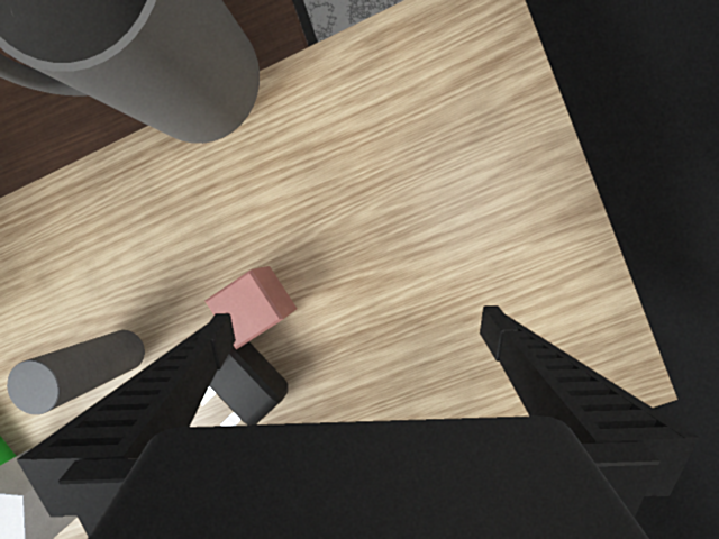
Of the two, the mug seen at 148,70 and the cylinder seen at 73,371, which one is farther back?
the cylinder
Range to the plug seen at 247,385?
0.192 meters
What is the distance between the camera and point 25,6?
0.141 meters
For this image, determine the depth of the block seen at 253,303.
0.182 meters
